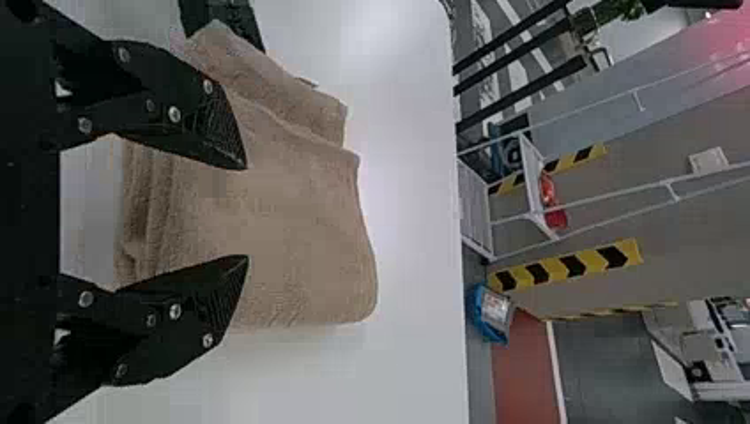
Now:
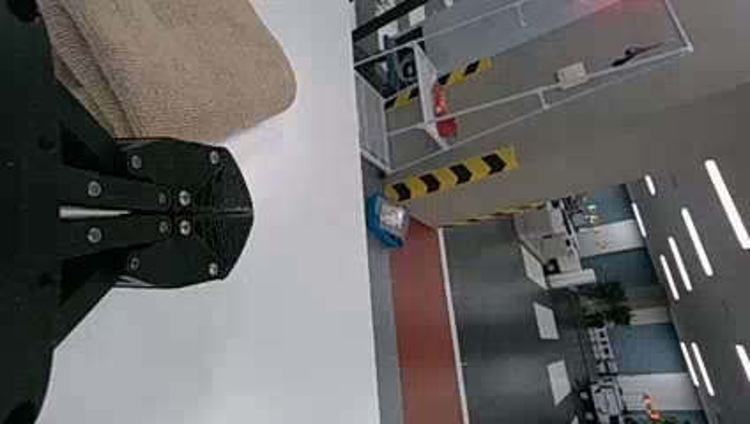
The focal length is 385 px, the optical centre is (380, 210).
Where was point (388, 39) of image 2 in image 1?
[492, 126]
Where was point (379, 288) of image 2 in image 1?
[479, 389]
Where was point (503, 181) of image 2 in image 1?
[624, 276]
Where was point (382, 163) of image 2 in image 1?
[485, 250]
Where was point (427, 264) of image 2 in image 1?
[534, 361]
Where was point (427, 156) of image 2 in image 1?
[534, 245]
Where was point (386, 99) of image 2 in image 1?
[490, 185]
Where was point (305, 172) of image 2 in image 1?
[408, 333]
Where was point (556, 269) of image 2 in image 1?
[704, 375]
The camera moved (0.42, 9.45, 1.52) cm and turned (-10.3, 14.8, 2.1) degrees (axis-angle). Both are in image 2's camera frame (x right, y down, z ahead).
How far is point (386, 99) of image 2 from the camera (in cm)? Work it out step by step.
In image 1: (490, 185)
Lens distortion: small
Corrected for the turn = (490, 185) rotated by (10.3, -14.8, -2.1) degrees = (387, 114)
Disparity in y = 114 - 99 = 15 px
Pixels from centre = 114 - 210 = -96 px
Depth = (focal length * move down - pixels from centre * move ahead) / disparity = (385 * 9.45 - (-96) * 1.52) / 15 = (3638.25 - (-145.92)) / 15 = 3784.17 / 15 = 252.3 cm
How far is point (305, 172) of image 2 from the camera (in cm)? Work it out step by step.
In image 1: (408, 333)
Lens distortion: small
Corrected for the turn = (408, 333) rotated by (10.3, -14.8, -2.1) degrees = (311, 262)
Disparity in y = 262 - 172 = 90 px
Pixels from centre = 262 - 210 = 52 px
Depth = (focal length * move down - pixels from centre * move ahead) / disparity = (385 * 9.45 - 52 * 1.52) / 90 = (3638.25 - 79.04) / 90 = 3559.21 / 90 = 39.5 cm
